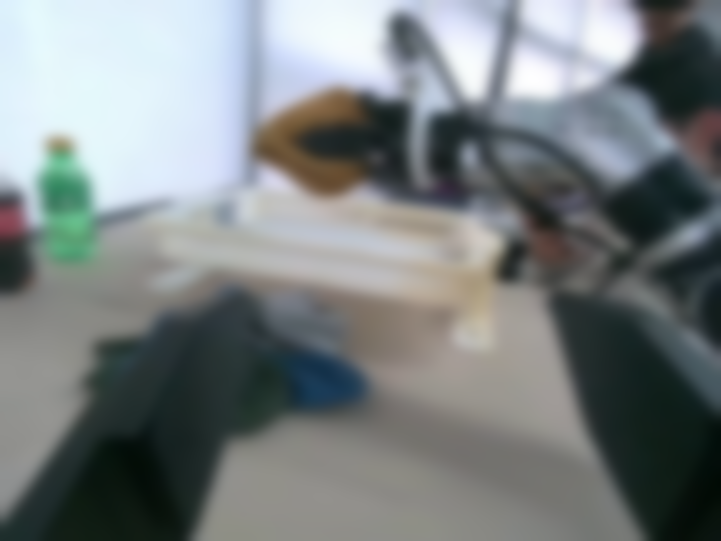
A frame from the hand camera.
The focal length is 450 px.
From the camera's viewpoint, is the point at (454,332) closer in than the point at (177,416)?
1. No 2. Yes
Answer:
1
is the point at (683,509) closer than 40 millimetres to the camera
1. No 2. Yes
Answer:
1
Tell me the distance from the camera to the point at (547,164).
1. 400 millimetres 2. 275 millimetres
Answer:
2
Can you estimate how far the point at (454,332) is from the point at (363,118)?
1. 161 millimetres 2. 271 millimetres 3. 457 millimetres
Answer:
2
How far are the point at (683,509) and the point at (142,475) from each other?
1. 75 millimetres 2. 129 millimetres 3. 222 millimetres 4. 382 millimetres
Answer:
1
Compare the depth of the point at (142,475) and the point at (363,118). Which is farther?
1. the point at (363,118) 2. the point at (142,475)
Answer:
1
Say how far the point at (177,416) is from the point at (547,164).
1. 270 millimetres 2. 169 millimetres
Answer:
1
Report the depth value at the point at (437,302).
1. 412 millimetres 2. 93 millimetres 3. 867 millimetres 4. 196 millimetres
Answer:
1
